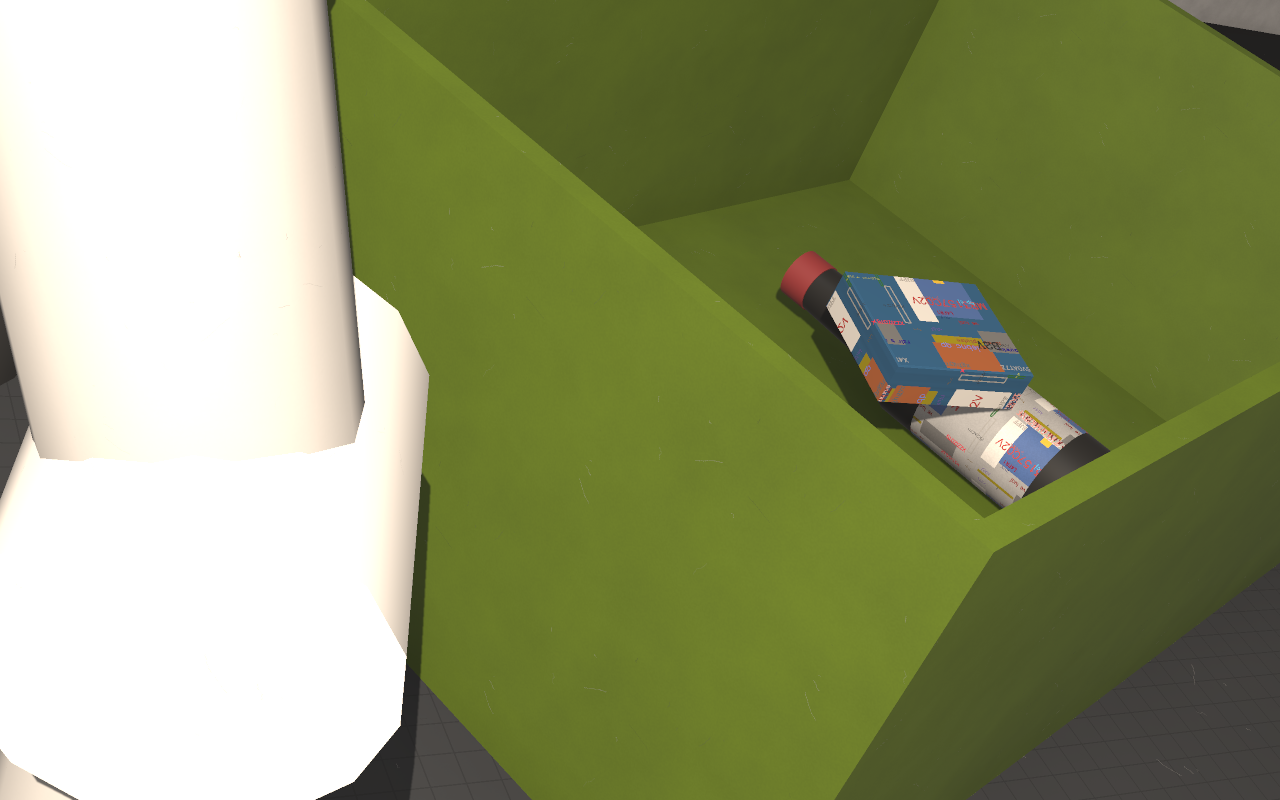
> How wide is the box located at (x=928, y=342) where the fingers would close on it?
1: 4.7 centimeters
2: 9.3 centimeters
2
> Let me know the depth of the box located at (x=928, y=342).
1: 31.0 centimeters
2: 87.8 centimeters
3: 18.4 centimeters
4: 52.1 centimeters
2
